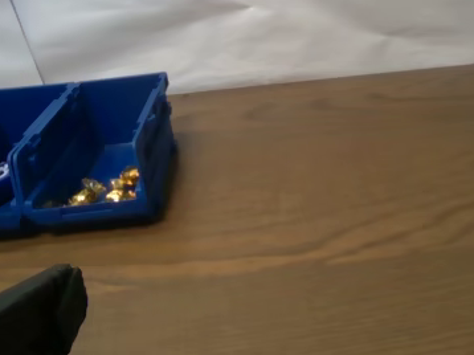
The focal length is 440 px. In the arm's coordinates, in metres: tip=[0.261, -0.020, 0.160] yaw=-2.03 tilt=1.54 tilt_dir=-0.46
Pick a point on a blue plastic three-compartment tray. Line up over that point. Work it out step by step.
Blue plastic three-compartment tray: pixel (76, 130)
Going straight down, the gripper lands: below the image
Error right in the image ~ -0.233 m
Error up in the image ~ 0.303 m
Image right, in the arm's axes = (cos(yaw), sin(yaw)) = (cos(-2.03), sin(-2.03)) = (-0.443, -0.896)
Image up, in the arm's axes = (-sin(yaw), cos(yaw)) = (0.896, -0.443)
Move = error right * image right + error up * image up = -0.233 * (-0.443, -0.896) + 0.303 * (0.896, -0.443) = (0.375, 0.075) m
New position = tip + move = (0.261, -0.020) + (0.375, 0.075) = (0.636, 0.055) m
Distance to move = sqrt(0.375**2 + 0.075**2) = 0.382 m
Already lined up (within 0.02 m)? 0.382 >= 0.02, so no
